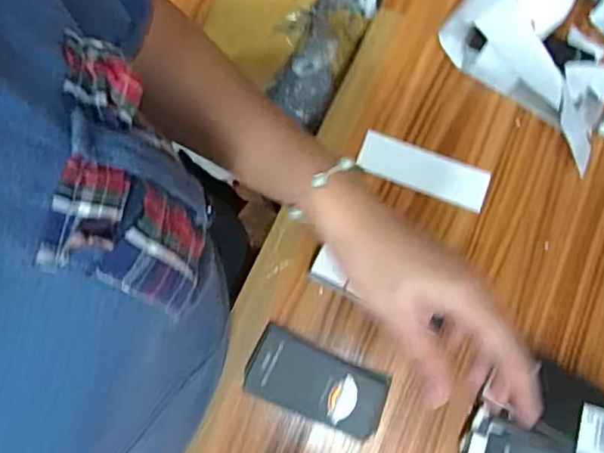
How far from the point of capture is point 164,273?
0.23 m

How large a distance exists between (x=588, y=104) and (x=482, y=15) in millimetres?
140

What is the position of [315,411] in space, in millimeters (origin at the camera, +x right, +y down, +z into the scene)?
(11, 151, 477)

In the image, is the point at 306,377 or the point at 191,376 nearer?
the point at 191,376

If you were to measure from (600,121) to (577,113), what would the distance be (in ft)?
0.08

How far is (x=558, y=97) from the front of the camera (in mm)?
470

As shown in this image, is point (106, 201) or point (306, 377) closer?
point (106, 201)

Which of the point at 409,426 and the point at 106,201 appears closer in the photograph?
the point at 106,201

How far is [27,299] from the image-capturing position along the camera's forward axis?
18.7 cm

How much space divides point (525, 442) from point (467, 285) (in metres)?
0.21

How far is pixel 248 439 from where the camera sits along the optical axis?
18.86 inches

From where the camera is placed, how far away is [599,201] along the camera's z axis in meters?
0.52

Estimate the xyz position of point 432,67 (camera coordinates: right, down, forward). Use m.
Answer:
(0.129, -0.158, 0.553)

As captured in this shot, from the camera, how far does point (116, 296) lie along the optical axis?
0.21m

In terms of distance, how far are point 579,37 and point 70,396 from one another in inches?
21.77

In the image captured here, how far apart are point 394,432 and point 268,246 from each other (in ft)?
0.62

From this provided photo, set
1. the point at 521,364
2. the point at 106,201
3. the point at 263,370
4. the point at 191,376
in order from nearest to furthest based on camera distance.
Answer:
the point at 106,201, the point at 521,364, the point at 191,376, the point at 263,370

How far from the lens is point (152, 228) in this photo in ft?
0.69

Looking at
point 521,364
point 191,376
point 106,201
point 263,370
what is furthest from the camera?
point 263,370

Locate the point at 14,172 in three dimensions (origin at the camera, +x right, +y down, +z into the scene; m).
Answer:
(-0.088, -0.017, 0.174)

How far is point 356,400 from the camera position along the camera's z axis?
481mm

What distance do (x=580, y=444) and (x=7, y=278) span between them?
1.353ft

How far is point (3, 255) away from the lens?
176mm
